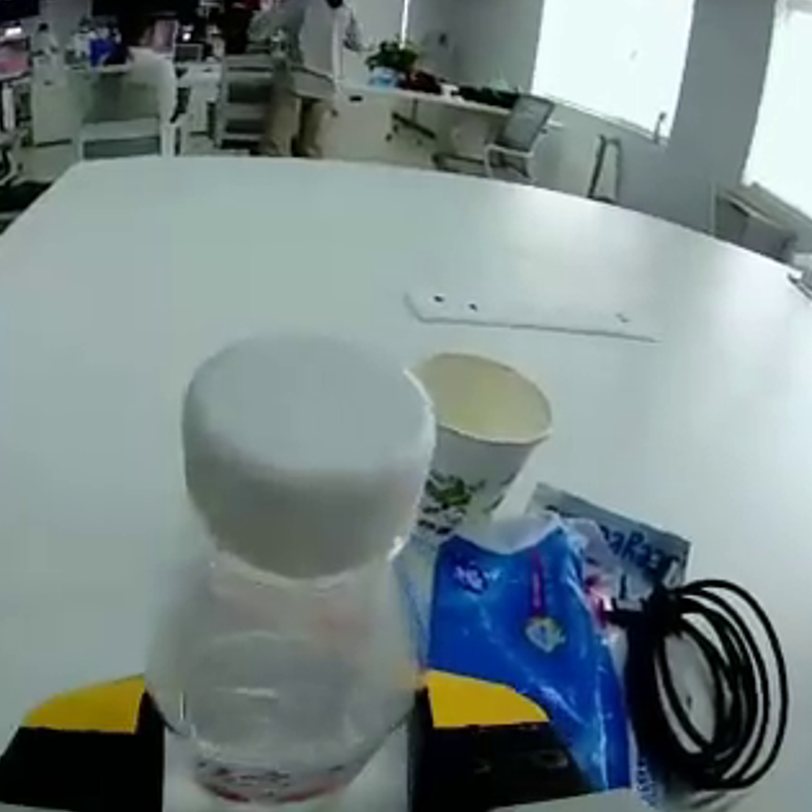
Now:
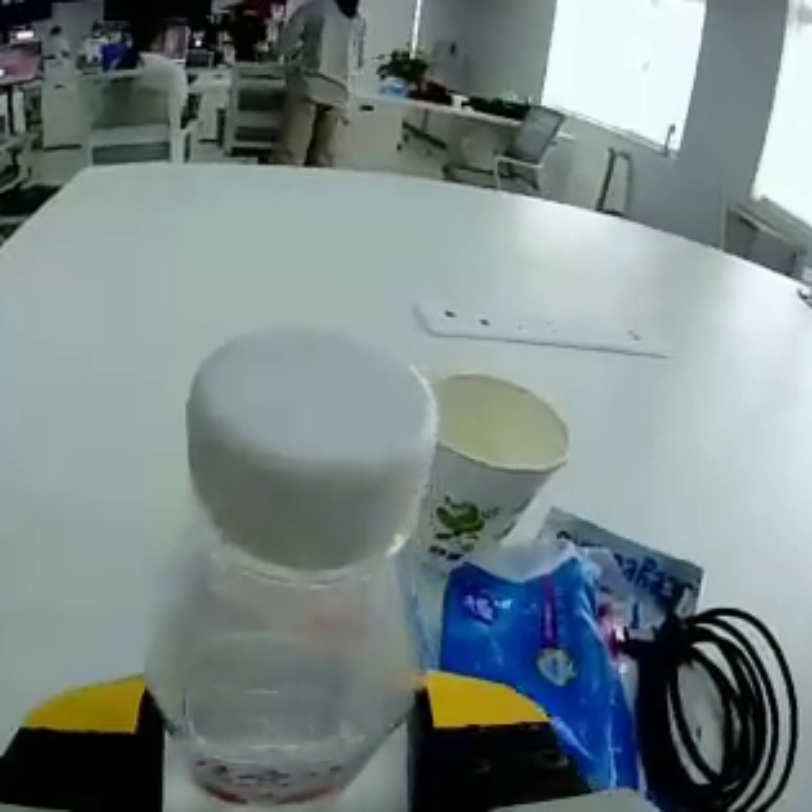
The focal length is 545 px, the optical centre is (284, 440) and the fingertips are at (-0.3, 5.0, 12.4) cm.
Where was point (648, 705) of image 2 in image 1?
[637, 673]
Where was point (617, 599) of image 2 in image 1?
[604, 571]
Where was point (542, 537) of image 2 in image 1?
[530, 511]
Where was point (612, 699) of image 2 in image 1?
[600, 666]
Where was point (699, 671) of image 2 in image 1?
[688, 641]
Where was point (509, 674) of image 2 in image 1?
[498, 641]
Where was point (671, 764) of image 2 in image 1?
[662, 731]
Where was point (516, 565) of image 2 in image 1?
[505, 538]
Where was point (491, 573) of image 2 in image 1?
[480, 546]
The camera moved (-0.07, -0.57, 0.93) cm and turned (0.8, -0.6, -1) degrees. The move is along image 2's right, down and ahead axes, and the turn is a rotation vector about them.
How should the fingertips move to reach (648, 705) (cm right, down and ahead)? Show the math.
Same point in image 1: (637, 673)
Lens distortion: too large to triangulate
Estimated depth ≈ 17.6 cm
Right of the camera ≈ 15.8 cm
Down from the camera ≈ 11.5 cm
From the fingertips = (right, down, depth) - fingertips = (15.8, 11.5, 17.6) - (-0.3, 5.0, 12.4) = (16.1, 6.5, 5.2) cm
If I closed now, would that point be between the fingertips? no
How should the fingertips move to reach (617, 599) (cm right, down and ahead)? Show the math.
Same point in image 1: (604, 571)
Lens distortion: too large to triangulate
Estimated depth ≈ 22.4 cm
Right of the camera ≈ 16.4 cm
Down from the camera ≈ 7.8 cm
From the fingertips = (right, down, depth) - fingertips = (16.4, 7.8, 22.4) - (-0.3, 5.0, 12.4) = (16.7, 2.8, 10.0) cm
If I closed now, would that point be between the fingertips? no
